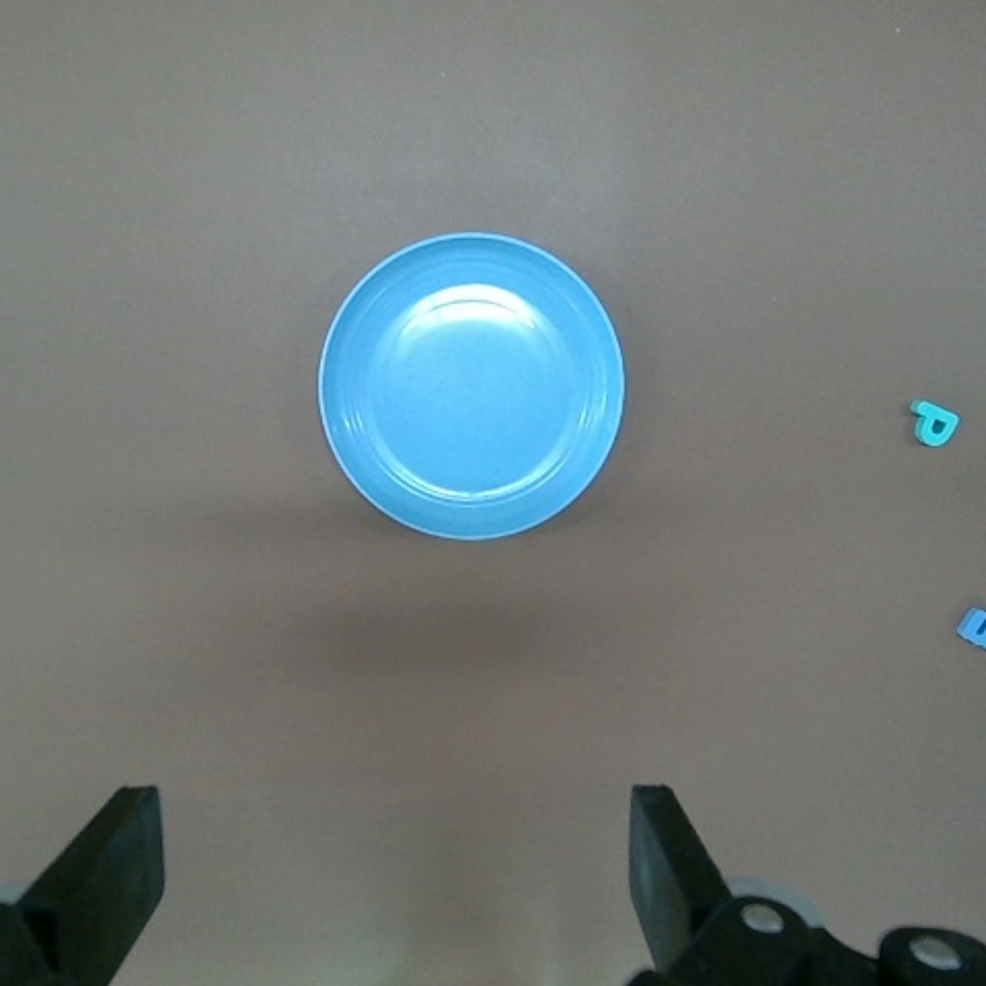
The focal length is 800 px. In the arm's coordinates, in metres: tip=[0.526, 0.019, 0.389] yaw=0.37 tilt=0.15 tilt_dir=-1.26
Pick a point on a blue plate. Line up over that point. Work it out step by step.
Blue plate: at (471, 374)
Spot straight below the gripper: (436, 457)
Offset right in the image ~ 0.024 m
Offset up in the image ~ 0.054 m
Image right, in the arm's axes = (cos(yaw), sin(yaw)) = (cos(0.37), sin(0.37)) = (0.932, 0.362)
Image up, in the arm's axes = (-sin(yaw), cos(yaw)) = (-0.362, 0.932)
Move = offset right * image right + offset up * image up = 0.024 * (0.932, 0.362) + 0.054 * (-0.362, 0.932) = (0.003, 0.059) m
Goal = tip + move = (0.526, 0.019) + (0.003, 0.059) = (0.529, 0.078) m
Distance to move = sqrt(0.003**2 + 0.059**2) = 0.059 m
Lined up before moving (within 0.02 m)? 0.059 >= 0.02, so no
